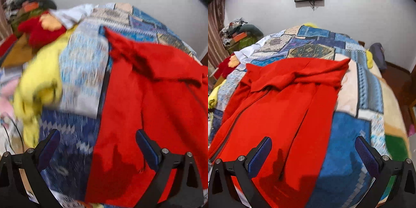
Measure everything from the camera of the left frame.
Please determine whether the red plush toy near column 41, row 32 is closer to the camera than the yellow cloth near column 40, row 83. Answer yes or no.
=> no
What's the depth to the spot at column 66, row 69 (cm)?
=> 16.5 centimetres
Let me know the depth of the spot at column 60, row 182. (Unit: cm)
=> 14.2 centimetres
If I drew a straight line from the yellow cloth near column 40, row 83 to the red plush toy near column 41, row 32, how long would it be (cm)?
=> 31.3 centimetres
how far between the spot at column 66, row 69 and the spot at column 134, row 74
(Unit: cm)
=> 18.7 centimetres
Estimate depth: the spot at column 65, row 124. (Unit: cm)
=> 18.2 centimetres
